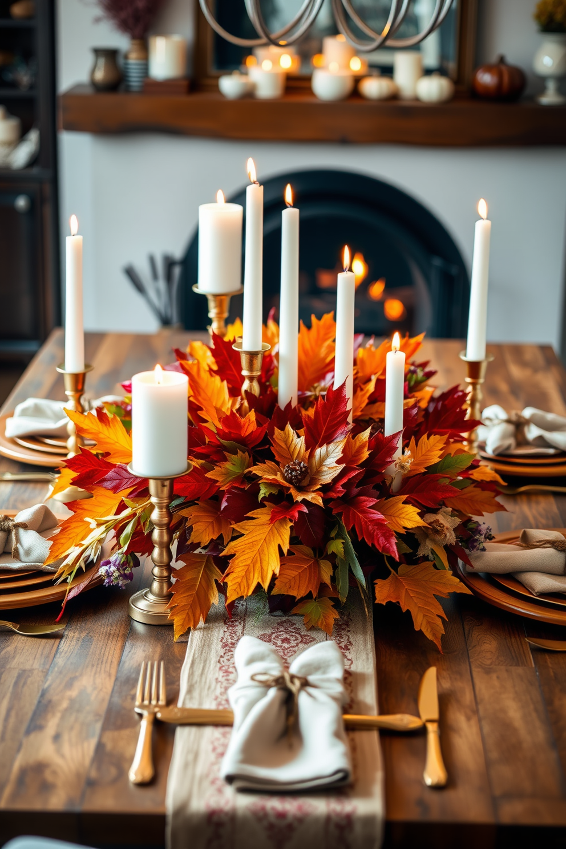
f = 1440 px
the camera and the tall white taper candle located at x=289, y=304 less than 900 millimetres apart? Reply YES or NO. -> NO
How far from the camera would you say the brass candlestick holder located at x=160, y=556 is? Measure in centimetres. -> 139.7
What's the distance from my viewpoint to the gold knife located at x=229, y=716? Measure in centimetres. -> 125.1
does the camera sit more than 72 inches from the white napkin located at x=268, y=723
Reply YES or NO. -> NO
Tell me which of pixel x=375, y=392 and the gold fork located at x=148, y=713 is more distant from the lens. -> pixel x=375, y=392
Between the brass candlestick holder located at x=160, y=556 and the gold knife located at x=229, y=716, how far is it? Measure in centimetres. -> 20.6
